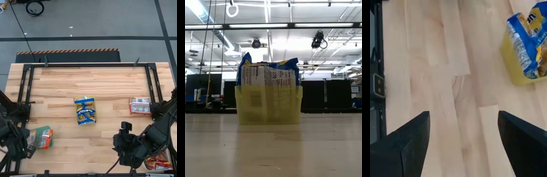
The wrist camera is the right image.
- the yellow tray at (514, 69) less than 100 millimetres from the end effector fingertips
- no
